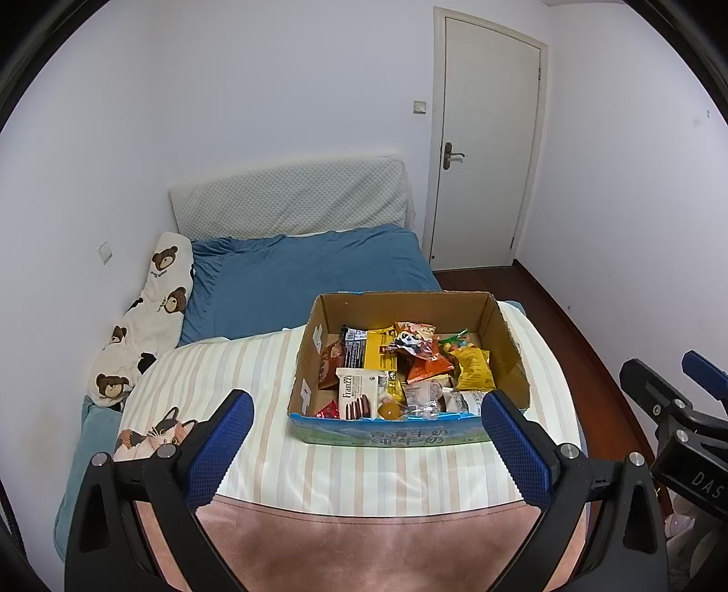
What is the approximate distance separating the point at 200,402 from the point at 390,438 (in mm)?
356

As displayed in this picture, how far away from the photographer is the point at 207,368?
1.584 feet

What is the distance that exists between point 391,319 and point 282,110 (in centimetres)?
148.5

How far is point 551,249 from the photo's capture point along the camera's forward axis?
1754 mm

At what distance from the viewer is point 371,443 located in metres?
0.390

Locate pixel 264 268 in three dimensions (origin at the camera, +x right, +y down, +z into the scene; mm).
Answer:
(-551, -204, 1381)

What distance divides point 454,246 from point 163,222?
6.807 ft

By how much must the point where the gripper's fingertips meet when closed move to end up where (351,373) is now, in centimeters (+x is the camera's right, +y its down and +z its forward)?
(-2.8, 7.0, 30.9)

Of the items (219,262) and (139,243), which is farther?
(219,262)

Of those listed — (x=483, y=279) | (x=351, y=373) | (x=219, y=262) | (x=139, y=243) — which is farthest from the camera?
(x=483, y=279)

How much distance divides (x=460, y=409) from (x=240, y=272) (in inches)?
51.85

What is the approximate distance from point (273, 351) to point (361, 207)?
4.422ft

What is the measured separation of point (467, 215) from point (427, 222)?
324 millimetres

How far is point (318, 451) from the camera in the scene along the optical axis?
0.397m

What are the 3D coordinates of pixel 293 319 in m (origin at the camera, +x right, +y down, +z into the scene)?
(-0.311, 0.051, 1.114)

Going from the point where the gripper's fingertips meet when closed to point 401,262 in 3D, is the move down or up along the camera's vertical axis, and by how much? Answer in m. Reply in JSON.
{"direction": "up", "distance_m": 0.263}

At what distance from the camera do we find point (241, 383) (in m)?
0.476

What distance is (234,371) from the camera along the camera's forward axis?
1.600 feet

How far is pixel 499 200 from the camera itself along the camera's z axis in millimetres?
1849

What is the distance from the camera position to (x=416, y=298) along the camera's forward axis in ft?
1.682

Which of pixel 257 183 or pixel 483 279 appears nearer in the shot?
pixel 257 183

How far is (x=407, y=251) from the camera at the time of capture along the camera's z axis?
4.844 ft

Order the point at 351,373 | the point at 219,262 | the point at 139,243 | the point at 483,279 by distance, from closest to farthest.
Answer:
the point at 351,373, the point at 139,243, the point at 219,262, the point at 483,279

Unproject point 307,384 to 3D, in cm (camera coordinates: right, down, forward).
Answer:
(-10.0, 12.4, 43.4)

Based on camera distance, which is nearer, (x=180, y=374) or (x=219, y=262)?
(x=180, y=374)

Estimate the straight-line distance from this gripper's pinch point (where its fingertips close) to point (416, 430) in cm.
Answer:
25.8

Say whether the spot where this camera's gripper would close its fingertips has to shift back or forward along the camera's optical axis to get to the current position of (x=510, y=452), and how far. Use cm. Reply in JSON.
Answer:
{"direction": "back", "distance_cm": 4.9}
